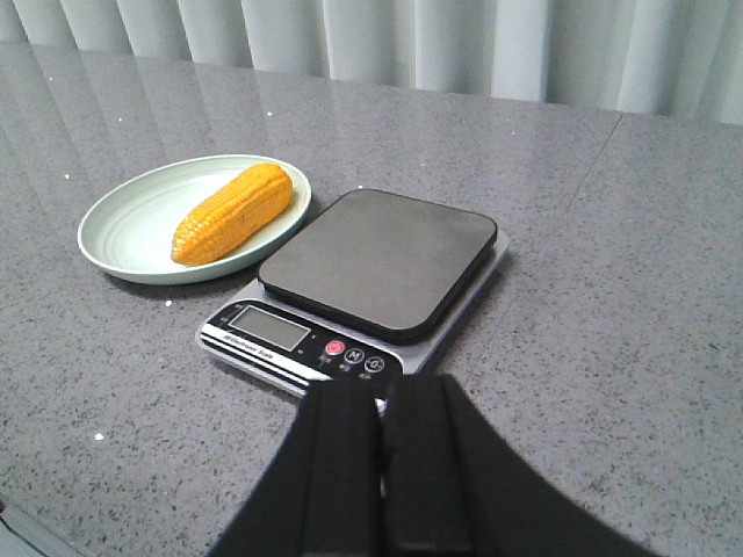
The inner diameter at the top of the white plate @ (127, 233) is 19.3 centimetres.
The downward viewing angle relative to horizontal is 37 degrees.
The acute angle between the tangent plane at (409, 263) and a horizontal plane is 1 degree.
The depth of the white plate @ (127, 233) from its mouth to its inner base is 2.4 centimetres.
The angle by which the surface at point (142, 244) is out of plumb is 86 degrees.
